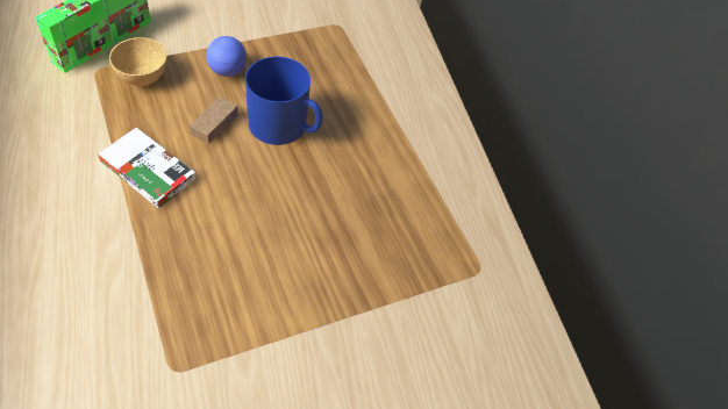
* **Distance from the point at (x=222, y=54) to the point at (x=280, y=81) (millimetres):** 102 mm
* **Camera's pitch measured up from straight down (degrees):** 36 deg
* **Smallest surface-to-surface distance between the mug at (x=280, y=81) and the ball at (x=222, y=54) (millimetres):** 62 mm
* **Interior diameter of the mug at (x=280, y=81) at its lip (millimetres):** 90 mm
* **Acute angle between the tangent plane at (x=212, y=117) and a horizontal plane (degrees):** 0 deg
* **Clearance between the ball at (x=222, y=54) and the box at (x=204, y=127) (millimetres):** 48 mm
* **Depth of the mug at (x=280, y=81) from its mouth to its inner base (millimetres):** 89 mm
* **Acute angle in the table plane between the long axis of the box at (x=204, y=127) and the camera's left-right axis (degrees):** 60 deg
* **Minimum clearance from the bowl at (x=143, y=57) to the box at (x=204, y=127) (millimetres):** 97 mm
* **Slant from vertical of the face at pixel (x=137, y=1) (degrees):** 0 deg
